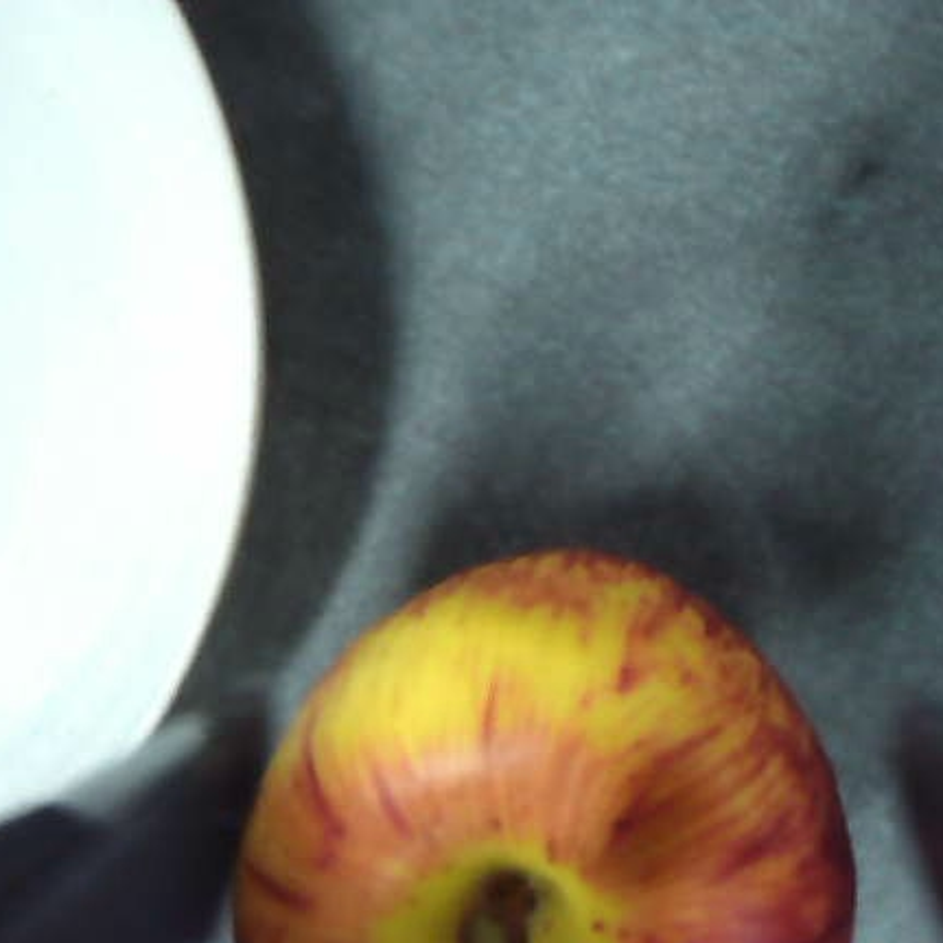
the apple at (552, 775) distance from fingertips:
4.0cm
